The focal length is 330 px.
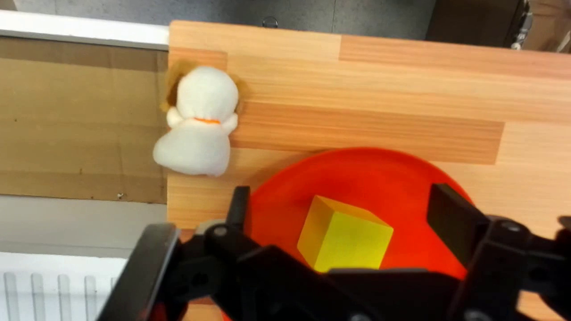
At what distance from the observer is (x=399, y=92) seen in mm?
238

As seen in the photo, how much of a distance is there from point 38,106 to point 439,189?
13.63 inches

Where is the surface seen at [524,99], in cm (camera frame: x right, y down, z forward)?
(17.5, -4.6, 24.1)

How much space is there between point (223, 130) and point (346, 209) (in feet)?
0.322

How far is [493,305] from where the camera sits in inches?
2.82

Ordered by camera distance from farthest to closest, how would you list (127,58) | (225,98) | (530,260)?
(127,58)
(225,98)
(530,260)

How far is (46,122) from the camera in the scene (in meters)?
0.311

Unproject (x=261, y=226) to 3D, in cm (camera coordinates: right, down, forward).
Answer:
(-1.9, 4.9, 24.7)

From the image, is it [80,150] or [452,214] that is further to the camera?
[80,150]

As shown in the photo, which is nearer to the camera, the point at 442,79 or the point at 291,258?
the point at 291,258

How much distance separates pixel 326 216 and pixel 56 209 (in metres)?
0.250

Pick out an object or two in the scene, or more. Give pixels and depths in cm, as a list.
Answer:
- plate [379, 175]: 24.2 cm
- toy [198, 134]: 20.7 cm
- block [354, 236]: 19.8 cm

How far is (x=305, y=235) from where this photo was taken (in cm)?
23.4

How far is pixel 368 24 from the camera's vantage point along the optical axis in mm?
774

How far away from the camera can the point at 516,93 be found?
0.241 meters

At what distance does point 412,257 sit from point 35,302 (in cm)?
26.2

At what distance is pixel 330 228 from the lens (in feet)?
0.644

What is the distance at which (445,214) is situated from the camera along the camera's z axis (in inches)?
5.71
